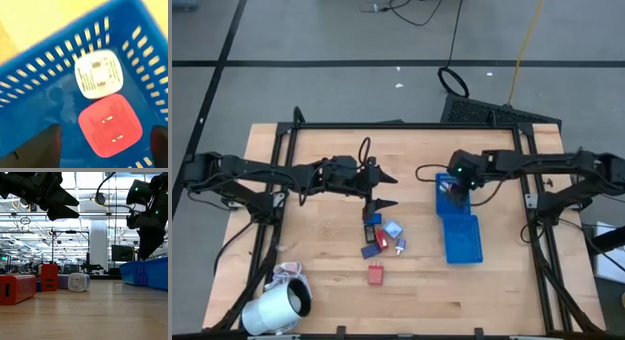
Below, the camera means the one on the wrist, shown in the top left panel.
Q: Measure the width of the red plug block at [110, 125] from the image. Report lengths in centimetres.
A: 3.4 cm.
